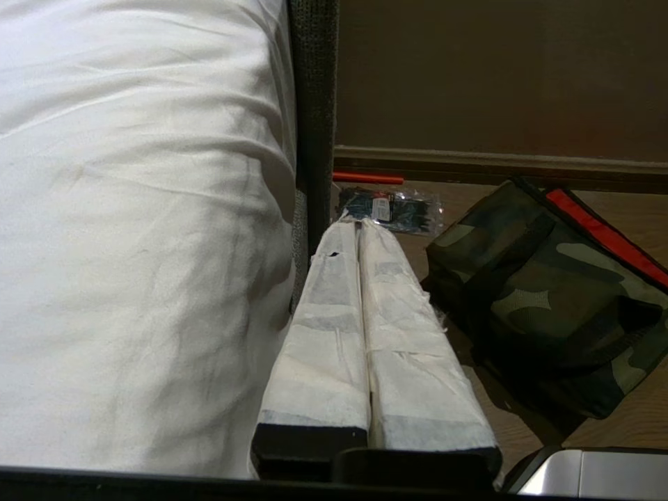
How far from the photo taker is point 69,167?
193 mm

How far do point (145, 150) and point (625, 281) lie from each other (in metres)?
0.591

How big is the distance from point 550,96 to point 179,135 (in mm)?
727

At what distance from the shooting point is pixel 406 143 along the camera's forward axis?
881 mm

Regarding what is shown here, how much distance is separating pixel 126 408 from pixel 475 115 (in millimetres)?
789

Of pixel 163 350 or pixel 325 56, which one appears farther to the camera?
pixel 325 56

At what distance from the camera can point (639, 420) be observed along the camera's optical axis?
28.51 inches

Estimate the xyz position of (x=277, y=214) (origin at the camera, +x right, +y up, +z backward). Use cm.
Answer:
(-4.0, 2.5, -31.3)

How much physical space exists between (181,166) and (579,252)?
55.5cm

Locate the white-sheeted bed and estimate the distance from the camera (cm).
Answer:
(76, 209), 18.3 cm

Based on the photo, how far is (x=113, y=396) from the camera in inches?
6.06

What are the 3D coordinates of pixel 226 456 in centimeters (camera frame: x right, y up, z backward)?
(-4.7, -8.9, -19.0)

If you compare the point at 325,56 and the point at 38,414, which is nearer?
the point at 38,414

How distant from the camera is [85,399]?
15.0cm

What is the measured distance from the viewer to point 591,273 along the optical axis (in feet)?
1.935

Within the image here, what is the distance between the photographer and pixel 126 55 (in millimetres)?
239

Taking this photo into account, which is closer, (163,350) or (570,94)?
(163,350)

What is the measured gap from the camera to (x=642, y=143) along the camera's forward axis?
85.0cm
